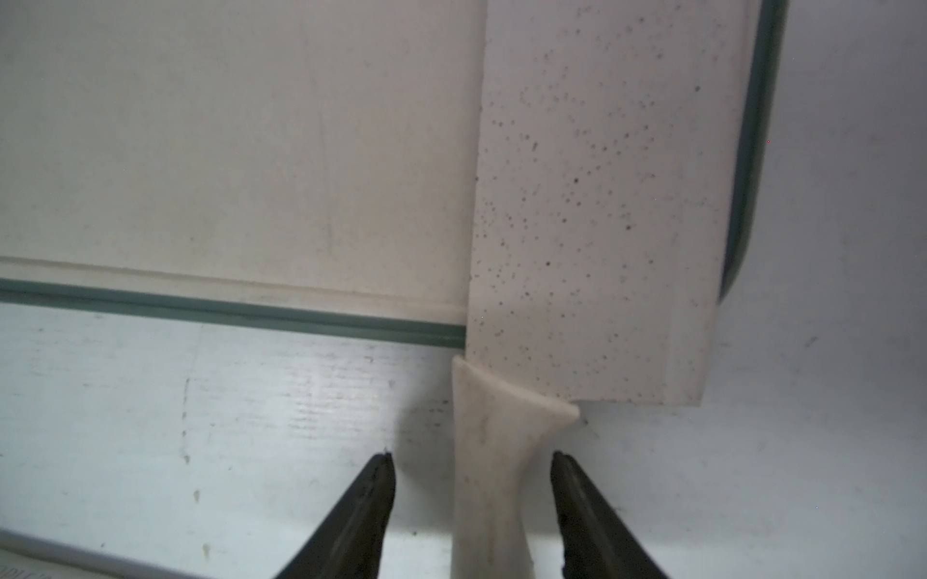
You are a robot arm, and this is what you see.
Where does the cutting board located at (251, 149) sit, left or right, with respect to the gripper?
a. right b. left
b
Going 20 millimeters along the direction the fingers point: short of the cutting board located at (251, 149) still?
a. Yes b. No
a
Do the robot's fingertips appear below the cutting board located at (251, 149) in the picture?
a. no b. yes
b
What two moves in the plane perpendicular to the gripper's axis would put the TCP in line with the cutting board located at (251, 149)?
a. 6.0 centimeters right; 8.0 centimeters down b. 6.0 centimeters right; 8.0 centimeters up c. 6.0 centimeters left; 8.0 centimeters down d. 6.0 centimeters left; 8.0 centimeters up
d
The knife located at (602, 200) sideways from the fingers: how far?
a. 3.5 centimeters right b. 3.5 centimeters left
a
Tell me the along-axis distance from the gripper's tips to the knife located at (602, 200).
2.3 centimeters
